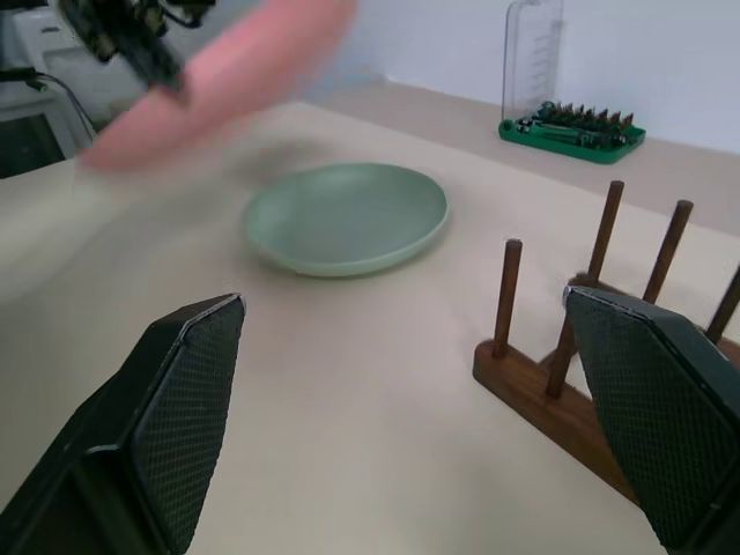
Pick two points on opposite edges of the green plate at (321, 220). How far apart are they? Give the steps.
True span ≈ 18.5 cm
Edge pixels: (242, 220), (448, 220)
Span in pixels = 448 − 242 = 206 px
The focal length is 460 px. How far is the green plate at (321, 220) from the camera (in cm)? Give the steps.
Depth = focal length × true span / span in pixels = 460 × 18.5 / 206 = 41.3 cm
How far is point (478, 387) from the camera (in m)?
0.27
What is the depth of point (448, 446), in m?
0.24
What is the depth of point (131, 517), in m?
0.06
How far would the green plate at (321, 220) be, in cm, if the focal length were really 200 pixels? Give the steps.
Depth = focal length × true span / span in pixels = 200 × 18.5 / 206 = 18.0 cm
